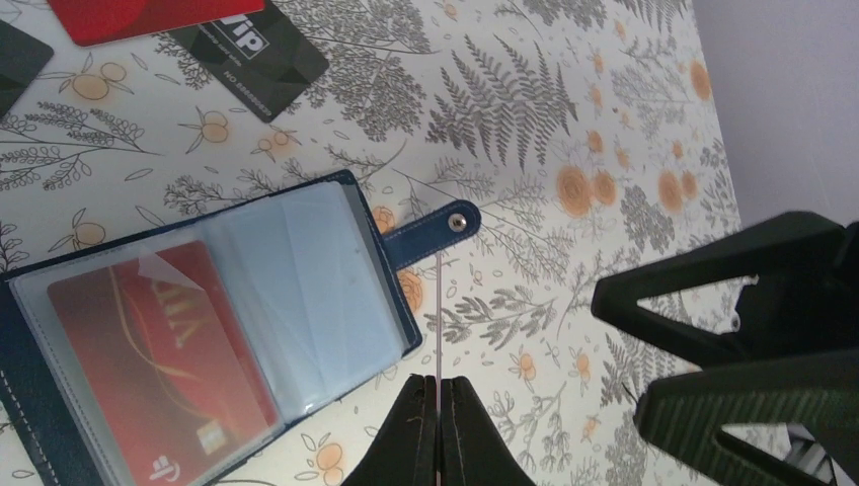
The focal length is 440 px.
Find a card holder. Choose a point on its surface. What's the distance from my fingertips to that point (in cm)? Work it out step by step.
Where the fingertips would meet: pixel (439, 400), depth ≈ 9.5 cm
Card holder: pixel (188, 333), depth ≈ 17.1 cm
Forward = object depth − fingertip depth = 17.1 − 9.5 = 7.6 cm
Right of the fingertips ≈ -9.7 cm
Down from the fingertips ≈ 0.2 cm
Distance = √(forward² + right² + down²) = √(7.6² + (-9.7)² + 0.2²) = 12.3 cm
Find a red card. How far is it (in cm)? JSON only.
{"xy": [144, 311], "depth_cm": 16.2}
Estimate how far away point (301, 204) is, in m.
0.207
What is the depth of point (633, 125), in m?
0.404
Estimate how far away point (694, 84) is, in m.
0.488
